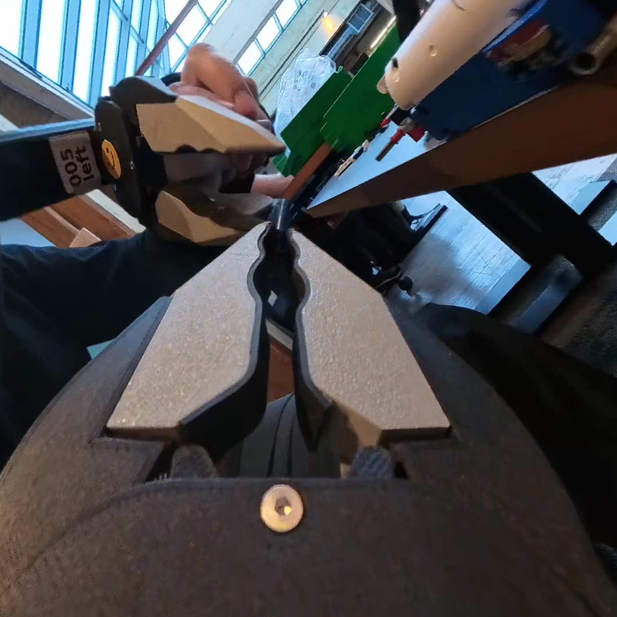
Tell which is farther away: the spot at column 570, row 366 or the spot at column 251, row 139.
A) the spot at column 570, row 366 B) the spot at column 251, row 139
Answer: A) the spot at column 570, row 366
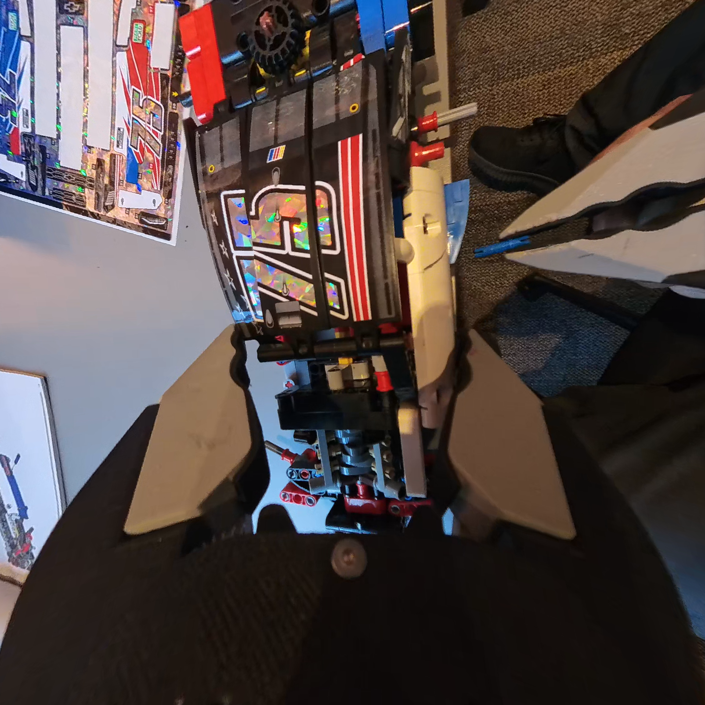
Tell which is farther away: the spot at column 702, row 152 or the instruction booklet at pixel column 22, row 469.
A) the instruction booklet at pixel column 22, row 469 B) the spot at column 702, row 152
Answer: A) the instruction booklet at pixel column 22, row 469
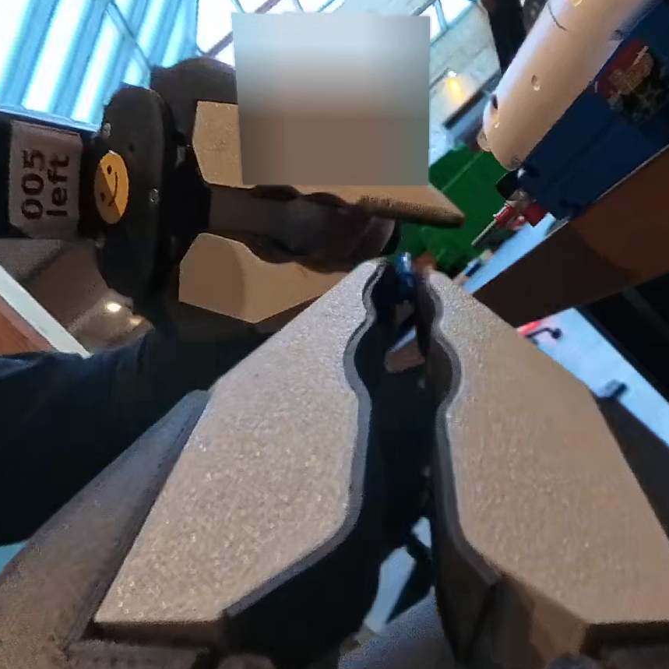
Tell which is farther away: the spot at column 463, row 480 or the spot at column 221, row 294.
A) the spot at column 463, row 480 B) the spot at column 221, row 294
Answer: B) the spot at column 221, row 294
